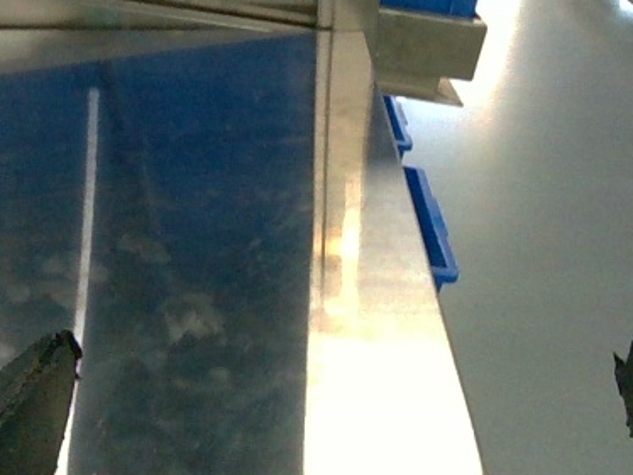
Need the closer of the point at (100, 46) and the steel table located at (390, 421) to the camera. Pretty sure it's the steel table located at (390, 421).
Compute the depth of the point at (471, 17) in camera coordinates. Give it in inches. About 31 in.
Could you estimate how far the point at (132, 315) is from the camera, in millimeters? It's about 329 mm away.
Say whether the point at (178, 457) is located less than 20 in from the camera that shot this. Yes.
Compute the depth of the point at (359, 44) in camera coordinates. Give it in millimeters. 691 mm.
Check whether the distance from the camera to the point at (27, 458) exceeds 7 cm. Yes.
